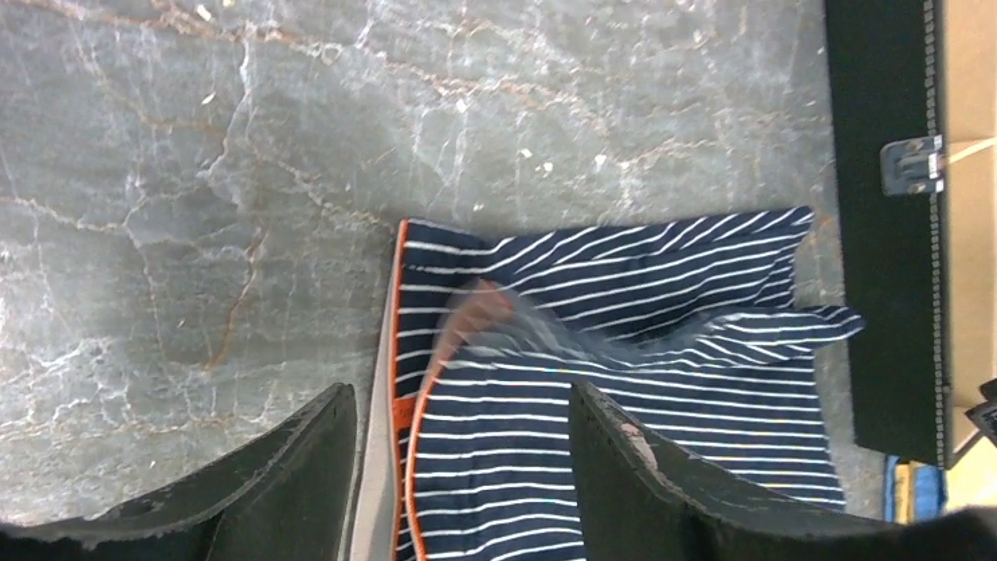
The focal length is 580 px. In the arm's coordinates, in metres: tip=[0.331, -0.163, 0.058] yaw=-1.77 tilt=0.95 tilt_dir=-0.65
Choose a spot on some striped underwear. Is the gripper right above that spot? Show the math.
Striped underwear: pixel (642, 309)
Where the gripper would land: (393, 375)
Gap right in the image ~ 0.112 m
Gap up in the image ~ 0.018 m
Image right, in the arm's axes = (cos(yaw), sin(yaw)) = (cos(-1.77), sin(-1.77)) = (-0.198, -0.980)
Image up, in the arm's axes = (-sin(yaw), cos(yaw)) = (0.980, -0.198)
Move = gap right * image right + gap up * image up = 0.112 * (-0.198, -0.980) + 0.018 * (0.980, -0.198) = (-0.005, -0.113) m
New position = tip + move = (0.331, -0.163) + (-0.005, -0.113) = (0.326, -0.276) m
Length of the move = sqrt((-0.005)**2 + (-0.113)**2) = 0.113 m
Lined up (within 0.02 m)? 0.113 >= 0.02, so no
